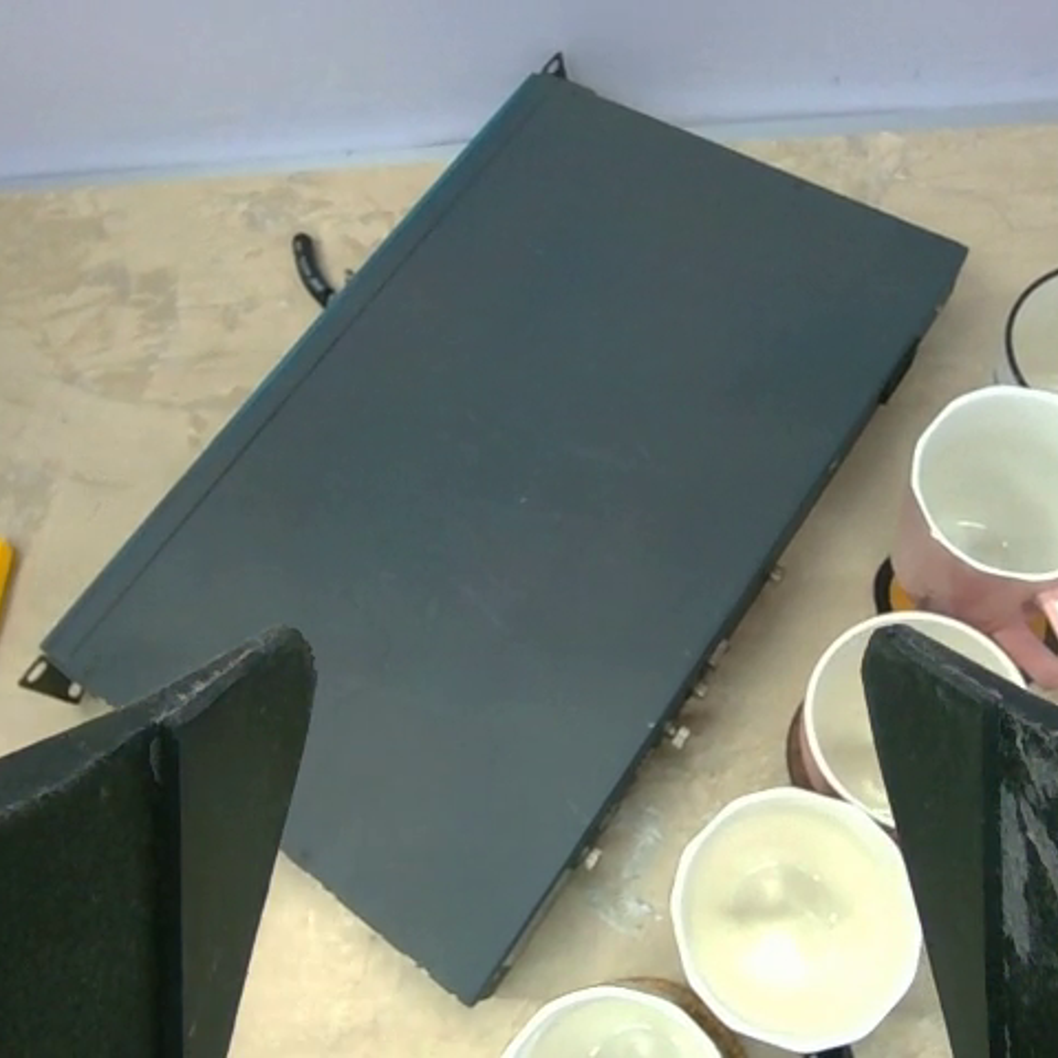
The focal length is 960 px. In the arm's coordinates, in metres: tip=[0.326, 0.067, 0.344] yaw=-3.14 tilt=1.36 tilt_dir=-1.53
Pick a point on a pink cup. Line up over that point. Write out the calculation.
Pink cup: at (1017, 494)
Where the gripper would land: (692, 846)
Error right in the image ≈ 0.140 m
Error up in the image ≈ 0.144 m
Image right, in the arm's axes = (cos(yaw), sin(yaw)) = (cos(-3.14), sin(-3.14)) = (-1.000, -0.002)
Image up, in the arm's axes = (-sin(yaw), cos(yaw)) = (0.002, -1.000)
Move = error right · image right + error up · image up = 0.140 · (-1.000, -0.002) + 0.144 · (0.002, -1.000) = (-0.140, -0.144) m
New position = tip + move = (0.326, 0.067) + (-0.140, -0.144) = (0.186, -0.077) m
Distance to move = √((-0.140)² + (-0.144)²) = 0.201 m
Lined up already (within 0.02 m)? 0.201 ≥ 0.02, so no
